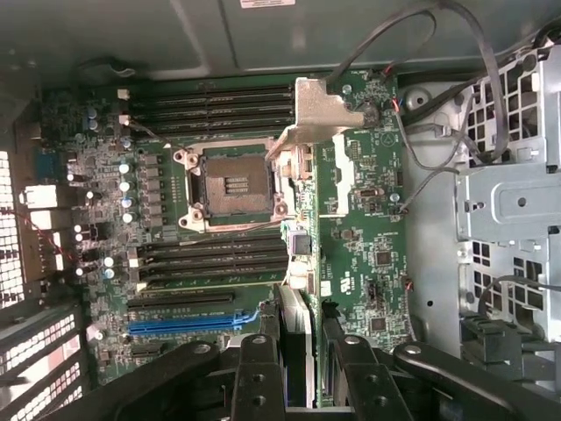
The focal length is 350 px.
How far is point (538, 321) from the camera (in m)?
0.235
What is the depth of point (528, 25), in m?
0.239
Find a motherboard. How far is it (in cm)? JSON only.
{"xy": [184, 230], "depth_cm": 29.4}
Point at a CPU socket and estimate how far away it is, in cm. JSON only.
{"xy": [232, 188], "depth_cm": 29.2}
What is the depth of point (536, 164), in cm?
21.8
